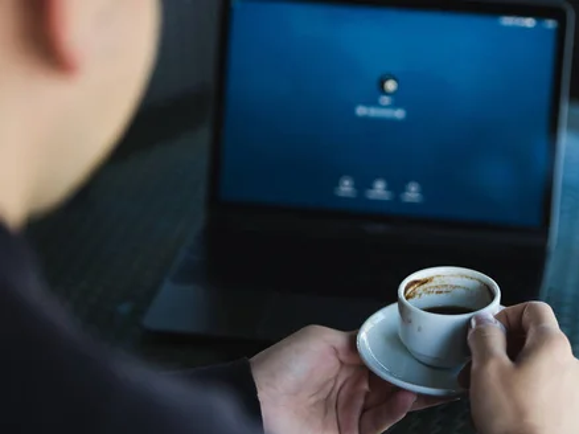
How far does the camera sit from the white saucer @ [401, 359]? -> roughly 1.15 m
From the camera's point of view, is the white coffee cup @ [443, 312] more than 0.5 m away? -> yes
distance camera the spot at [183, 156] -> roughly 1.57 m
Estimate the camera's range to the spot at [73, 0]. -> roughly 0.78 m
